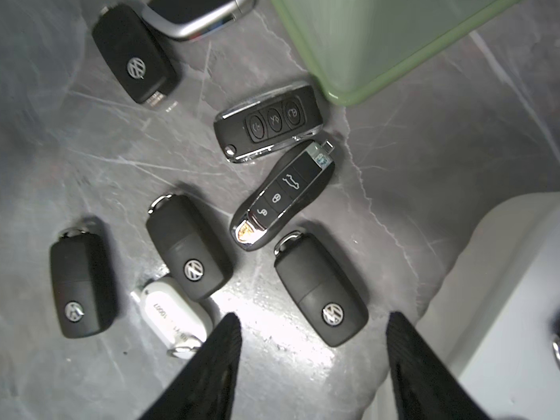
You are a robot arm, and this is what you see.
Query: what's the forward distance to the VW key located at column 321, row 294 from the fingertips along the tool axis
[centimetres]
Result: 5 cm
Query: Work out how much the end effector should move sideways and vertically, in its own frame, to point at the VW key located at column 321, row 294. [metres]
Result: right 0.01 m, down 0.04 m
